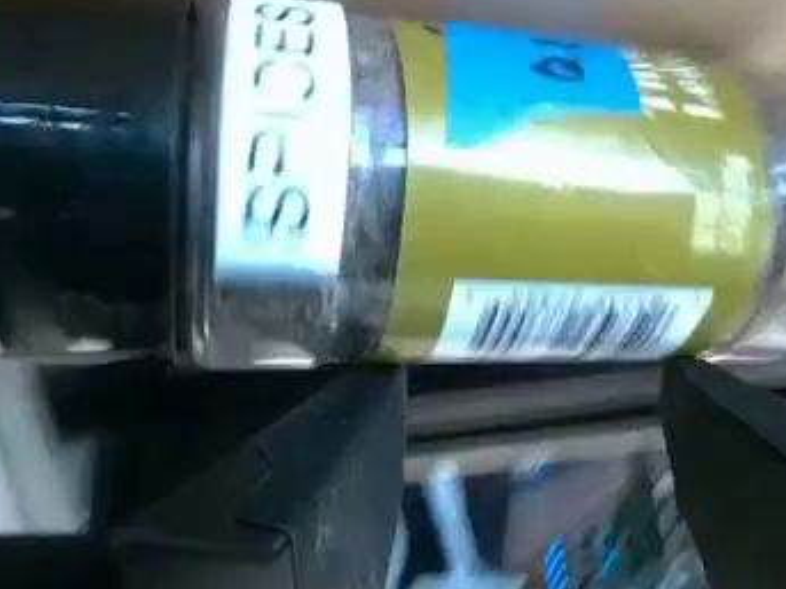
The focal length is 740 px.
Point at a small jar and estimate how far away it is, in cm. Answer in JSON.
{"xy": [280, 182], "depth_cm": 7.6}
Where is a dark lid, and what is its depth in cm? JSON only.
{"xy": [76, 56], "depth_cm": 7.2}
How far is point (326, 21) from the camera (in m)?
0.083
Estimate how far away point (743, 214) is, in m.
0.092
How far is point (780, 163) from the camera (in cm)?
9.5
